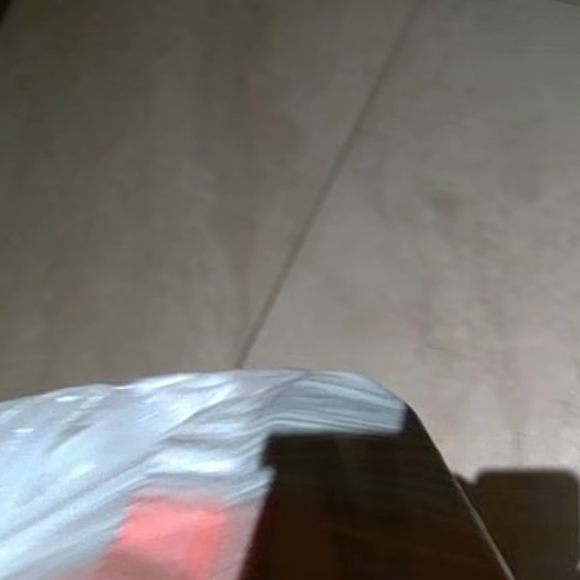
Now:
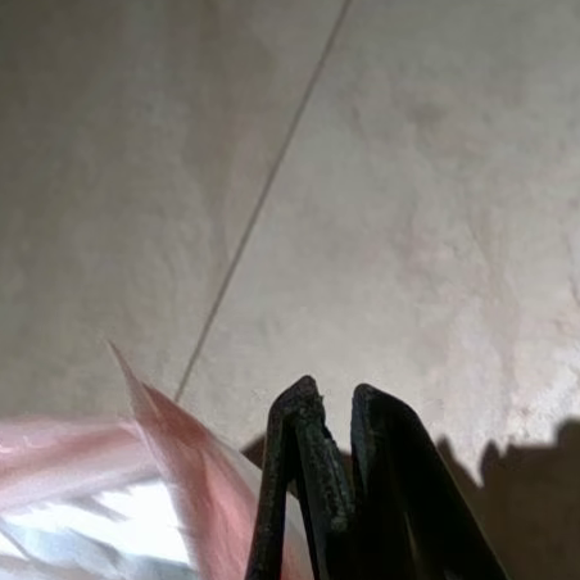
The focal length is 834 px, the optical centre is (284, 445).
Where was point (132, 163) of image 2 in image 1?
[159, 224]
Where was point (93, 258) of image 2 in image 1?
[115, 311]
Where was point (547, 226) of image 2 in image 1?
[557, 314]
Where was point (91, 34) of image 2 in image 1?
[122, 97]
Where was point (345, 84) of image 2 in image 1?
[370, 167]
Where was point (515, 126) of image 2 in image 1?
[529, 220]
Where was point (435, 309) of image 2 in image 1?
[451, 384]
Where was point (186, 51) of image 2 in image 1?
[216, 123]
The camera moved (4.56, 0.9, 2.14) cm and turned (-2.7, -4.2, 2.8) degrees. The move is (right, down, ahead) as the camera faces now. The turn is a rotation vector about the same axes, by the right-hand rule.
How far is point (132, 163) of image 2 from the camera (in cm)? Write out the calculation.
In image 1: (159, 224)
Lens distortion: small
With the camera's turn undone = (159, 224) rotated by (2.7, 4.2, -2.8) degrees = (208, 188)
Parallax in x = 208 - 132 = 76 px
Pixels from centre = 208 - 284 = -76 px
Depth = (focal length · move right - pixels from centre · move ahead) / parallax = (834 · 4.56 - (-76) · 2.14) / 76 = (3803.04 - (-162.64)) / 76 = 3965.68 / 76 = 52.2 cm
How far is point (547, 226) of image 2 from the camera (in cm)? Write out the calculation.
In image 1: (557, 314)
Lens distortion: small
With the camera's turn undone = (557, 314) rotated by (2.7, 4.2, -2.8) degrees = (621, 254)
Parallax in x = 621 - 547 = 74 px
Pixels from centre = 621 - 284 = 337 px
Depth = (focal length · move right - pixels from centre · move ahead) / parallax = (834 · 4.56 - 337 · 2.14) / 74 = (3803.04 - 721.18) / 74 = 3081.86 / 74 = 41.6 cm
